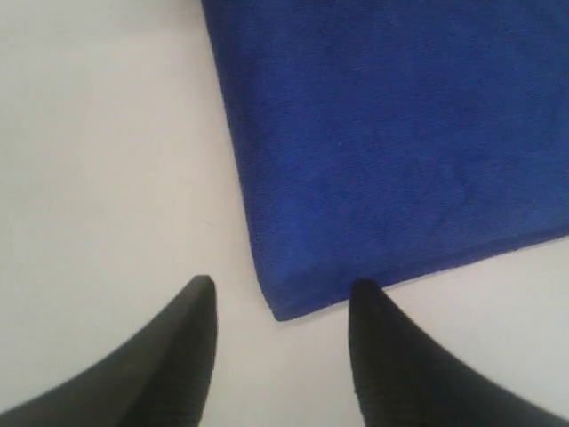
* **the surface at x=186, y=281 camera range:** 17.3 centimeters
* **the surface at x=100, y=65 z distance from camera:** 16.2 centimeters
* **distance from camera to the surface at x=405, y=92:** 18.5 centimeters
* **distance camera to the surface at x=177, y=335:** 8.4 centimeters
